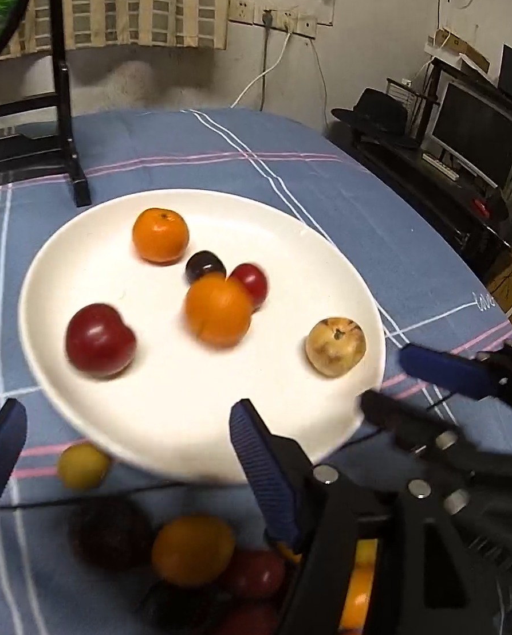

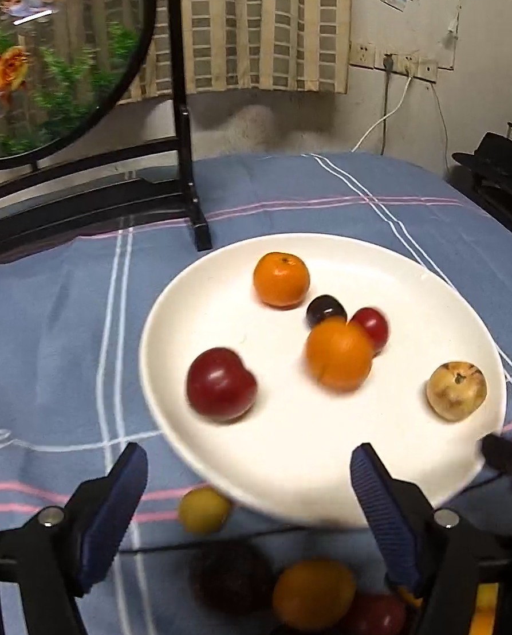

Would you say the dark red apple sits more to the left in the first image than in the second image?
yes

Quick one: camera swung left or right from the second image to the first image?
right

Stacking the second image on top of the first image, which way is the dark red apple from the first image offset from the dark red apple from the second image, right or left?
left

